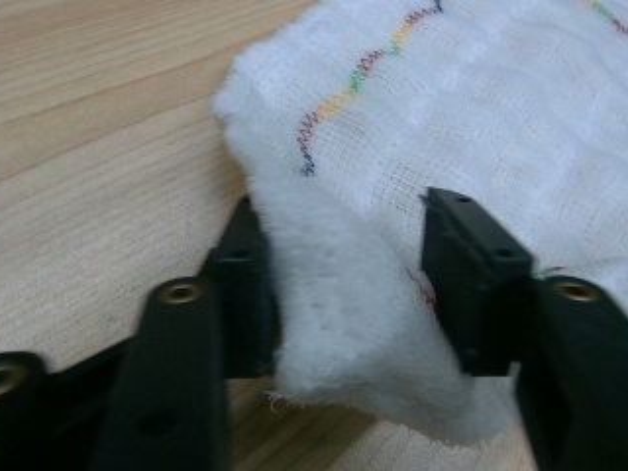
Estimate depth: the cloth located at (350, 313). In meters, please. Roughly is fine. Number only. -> 0.09
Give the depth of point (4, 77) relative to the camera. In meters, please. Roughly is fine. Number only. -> 0.11
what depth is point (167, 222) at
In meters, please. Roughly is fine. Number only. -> 0.11
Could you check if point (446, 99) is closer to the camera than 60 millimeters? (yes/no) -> no
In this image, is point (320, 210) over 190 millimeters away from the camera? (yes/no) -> no
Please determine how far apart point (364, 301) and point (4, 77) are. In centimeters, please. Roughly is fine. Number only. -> 11
